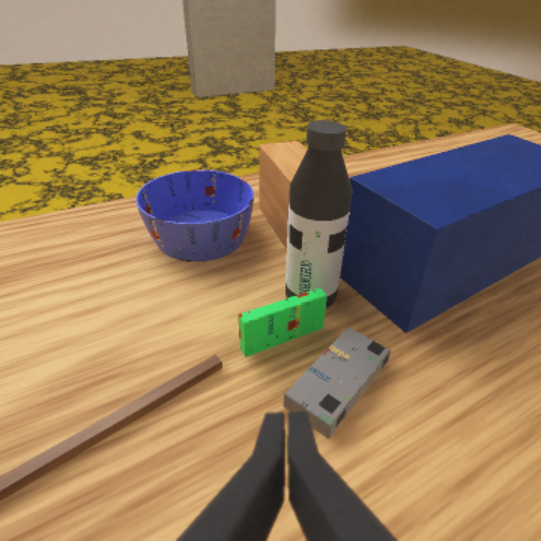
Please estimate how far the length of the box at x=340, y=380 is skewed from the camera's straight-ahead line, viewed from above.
40 deg
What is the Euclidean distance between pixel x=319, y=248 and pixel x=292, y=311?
0.06 m
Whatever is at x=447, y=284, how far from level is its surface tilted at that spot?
90 deg
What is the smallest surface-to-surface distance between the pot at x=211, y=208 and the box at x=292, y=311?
0.12 m
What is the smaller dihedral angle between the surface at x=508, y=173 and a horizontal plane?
0 deg
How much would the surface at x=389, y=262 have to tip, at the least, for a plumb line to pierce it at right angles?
90 deg
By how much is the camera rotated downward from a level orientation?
38 deg
